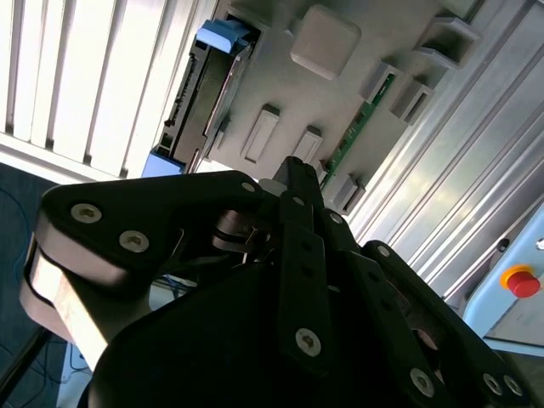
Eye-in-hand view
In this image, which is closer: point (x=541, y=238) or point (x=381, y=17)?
point (x=381, y=17)
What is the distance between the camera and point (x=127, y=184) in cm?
9.3
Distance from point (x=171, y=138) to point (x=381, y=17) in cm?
21.6
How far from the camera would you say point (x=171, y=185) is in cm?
10.0
